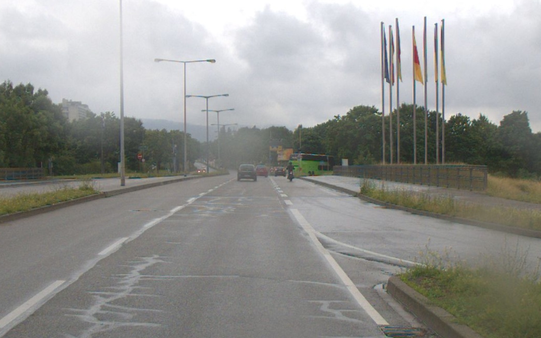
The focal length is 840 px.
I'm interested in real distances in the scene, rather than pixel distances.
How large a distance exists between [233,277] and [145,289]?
1.54 meters

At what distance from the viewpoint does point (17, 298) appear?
8858 millimetres

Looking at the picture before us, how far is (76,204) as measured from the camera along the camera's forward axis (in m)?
26.3

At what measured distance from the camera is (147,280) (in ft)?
33.7

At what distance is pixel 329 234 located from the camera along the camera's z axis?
17648mm

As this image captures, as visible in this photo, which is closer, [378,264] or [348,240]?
[378,264]

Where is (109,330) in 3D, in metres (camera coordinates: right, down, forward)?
(-1.40, 1.34, 7.27)

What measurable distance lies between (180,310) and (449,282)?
3.21 metres

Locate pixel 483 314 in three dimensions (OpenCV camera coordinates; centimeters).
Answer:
(186, 121, 741)

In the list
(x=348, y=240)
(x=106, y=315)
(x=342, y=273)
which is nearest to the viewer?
(x=106, y=315)

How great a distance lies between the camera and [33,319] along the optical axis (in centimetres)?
769

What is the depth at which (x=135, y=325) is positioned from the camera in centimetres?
754

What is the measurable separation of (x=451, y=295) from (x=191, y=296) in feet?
9.24

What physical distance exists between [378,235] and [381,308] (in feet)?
29.0

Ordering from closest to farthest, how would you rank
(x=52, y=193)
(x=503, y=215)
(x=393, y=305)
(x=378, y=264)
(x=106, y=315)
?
(x=106, y=315) < (x=393, y=305) < (x=378, y=264) < (x=503, y=215) < (x=52, y=193)

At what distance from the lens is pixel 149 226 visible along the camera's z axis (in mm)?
18676

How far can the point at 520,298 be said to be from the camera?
7391 mm

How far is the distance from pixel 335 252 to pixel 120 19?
3013 cm

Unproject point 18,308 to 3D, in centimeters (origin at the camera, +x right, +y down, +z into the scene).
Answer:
(-251, 132, 828)

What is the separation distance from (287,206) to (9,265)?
16.8 m

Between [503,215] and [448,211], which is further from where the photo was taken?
[448,211]

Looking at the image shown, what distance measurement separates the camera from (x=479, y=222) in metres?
22.3

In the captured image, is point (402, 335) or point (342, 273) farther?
point (342, 273)
